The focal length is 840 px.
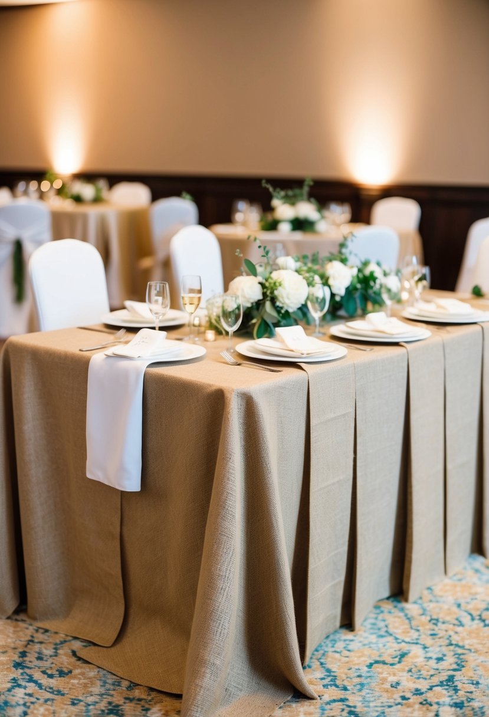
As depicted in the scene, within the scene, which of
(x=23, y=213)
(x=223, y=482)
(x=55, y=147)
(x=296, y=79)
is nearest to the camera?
(x=223, y=482)

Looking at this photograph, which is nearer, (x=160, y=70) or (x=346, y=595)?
(x=346, y=595)

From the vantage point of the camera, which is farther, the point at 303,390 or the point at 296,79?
the point at 296,79

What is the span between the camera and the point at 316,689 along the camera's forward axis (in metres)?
2.10

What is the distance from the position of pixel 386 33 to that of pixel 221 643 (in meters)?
6.34

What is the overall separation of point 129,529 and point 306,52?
634 cm

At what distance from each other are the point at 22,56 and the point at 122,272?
14.9 ft

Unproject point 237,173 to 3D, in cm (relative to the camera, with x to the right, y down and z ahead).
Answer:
(-7, -185, 831)

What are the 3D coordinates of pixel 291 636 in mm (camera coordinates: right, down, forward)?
(112, 659, 1981)

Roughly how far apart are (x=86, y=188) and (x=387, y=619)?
531 centimetres

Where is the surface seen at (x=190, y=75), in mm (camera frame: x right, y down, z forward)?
(-540, -2848, 8414)

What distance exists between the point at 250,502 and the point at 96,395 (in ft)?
1.61

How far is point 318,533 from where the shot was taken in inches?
86.5

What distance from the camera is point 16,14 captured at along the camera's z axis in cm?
985

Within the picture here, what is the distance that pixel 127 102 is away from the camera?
8.99 metres

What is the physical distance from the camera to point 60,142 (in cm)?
974

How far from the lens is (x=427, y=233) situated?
715 cm

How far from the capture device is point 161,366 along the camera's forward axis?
2117 mm

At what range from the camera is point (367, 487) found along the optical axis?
237cm

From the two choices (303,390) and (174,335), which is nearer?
(303,390)

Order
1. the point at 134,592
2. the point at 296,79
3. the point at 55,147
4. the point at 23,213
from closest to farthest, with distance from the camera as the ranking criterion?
the point at 134,592
the point at 23,213
the point at 296,79
the point at 55,147

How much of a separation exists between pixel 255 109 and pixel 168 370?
253 inches

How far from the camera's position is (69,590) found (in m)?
2.43
